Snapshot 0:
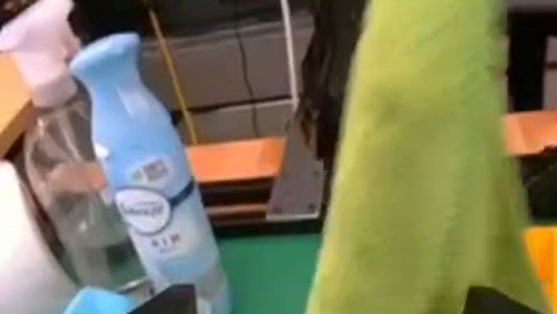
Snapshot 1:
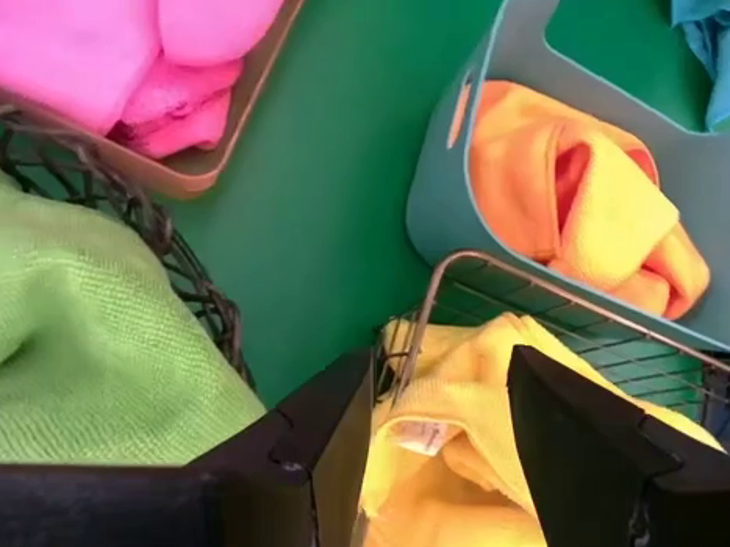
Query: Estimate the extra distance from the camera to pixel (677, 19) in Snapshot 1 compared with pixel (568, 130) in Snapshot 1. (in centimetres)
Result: 20.2 centimeters.
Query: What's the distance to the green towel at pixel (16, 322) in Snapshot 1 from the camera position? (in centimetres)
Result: 16.5 centimeters.
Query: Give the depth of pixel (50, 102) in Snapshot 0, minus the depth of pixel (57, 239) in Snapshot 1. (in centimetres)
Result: 27.9 centimeters.
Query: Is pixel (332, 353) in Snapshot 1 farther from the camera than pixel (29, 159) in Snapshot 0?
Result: No.
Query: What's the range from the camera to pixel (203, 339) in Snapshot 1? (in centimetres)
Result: 17.9 centimeters.
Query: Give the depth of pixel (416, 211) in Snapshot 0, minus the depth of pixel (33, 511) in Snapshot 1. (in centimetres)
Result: 7.1 centimeters.
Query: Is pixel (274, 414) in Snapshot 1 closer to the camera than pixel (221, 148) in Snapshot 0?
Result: Yes.
